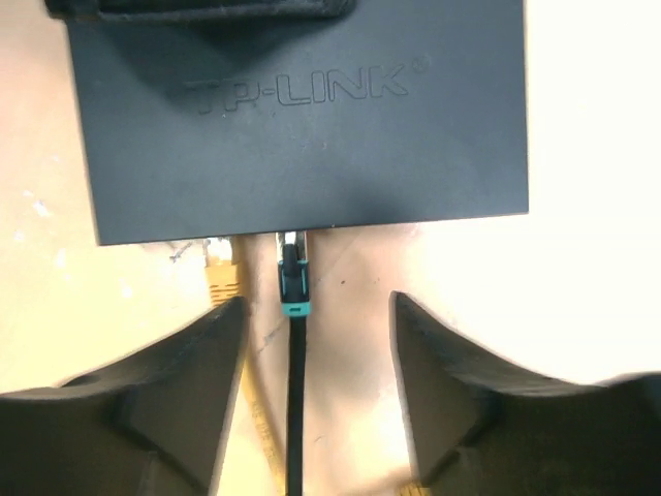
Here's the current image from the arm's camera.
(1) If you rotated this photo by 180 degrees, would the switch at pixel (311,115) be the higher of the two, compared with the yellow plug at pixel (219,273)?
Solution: no
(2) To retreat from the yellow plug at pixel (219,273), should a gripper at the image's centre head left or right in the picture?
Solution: right
